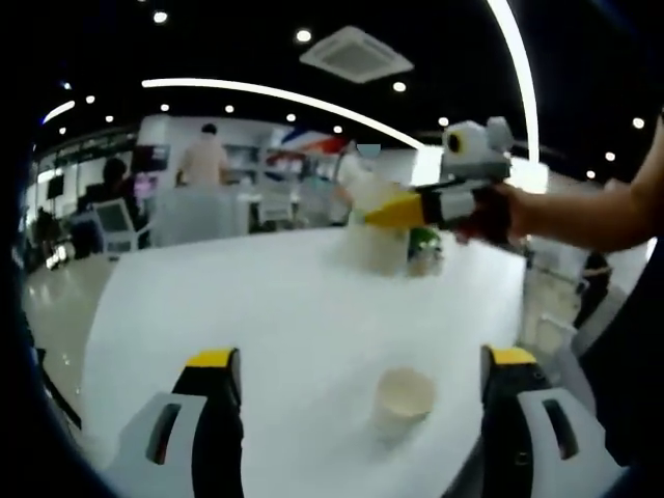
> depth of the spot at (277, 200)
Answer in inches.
About 109.8 in.
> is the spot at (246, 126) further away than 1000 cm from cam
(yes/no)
No
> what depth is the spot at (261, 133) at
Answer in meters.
That's 4.386 m.
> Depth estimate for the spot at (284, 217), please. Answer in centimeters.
Depth: 290.7 cm.
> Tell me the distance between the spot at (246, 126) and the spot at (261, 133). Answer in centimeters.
It's about 45.2 cm.
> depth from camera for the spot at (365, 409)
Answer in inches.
11.0 in from the camera.
